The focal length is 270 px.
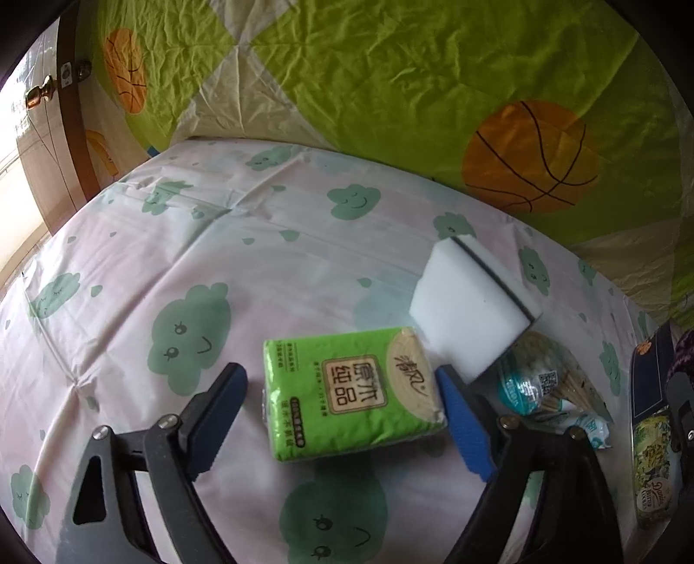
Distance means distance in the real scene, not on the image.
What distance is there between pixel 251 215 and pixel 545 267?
28.8 cm

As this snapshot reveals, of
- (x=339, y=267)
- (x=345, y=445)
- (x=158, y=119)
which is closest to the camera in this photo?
(x=345, y=445)

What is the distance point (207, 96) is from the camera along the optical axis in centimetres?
22.3

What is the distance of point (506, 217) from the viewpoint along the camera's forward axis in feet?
0.81

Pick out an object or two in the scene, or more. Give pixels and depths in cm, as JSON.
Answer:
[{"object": "green tissue pack", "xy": [347, 392], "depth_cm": 9.1}, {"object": "white sponge", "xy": [472, 303], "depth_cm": 10.0}]

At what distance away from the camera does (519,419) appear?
0.215ft

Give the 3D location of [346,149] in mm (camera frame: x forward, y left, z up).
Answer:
(260, -8, 162)

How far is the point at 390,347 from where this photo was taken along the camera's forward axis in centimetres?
10.5

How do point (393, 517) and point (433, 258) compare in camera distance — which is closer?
point (393, 517)

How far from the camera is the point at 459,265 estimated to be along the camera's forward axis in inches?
4.26

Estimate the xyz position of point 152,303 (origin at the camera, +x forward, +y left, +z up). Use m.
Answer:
(0.132, 0.113, -0.004)

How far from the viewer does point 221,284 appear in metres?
0.15

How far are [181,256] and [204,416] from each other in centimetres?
12.6

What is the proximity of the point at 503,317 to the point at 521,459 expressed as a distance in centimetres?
5.6

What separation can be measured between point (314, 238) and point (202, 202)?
4.31 inches

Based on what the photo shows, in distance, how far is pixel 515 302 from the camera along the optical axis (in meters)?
0.09

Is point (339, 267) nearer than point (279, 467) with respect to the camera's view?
No

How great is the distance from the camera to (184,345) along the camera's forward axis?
120mm
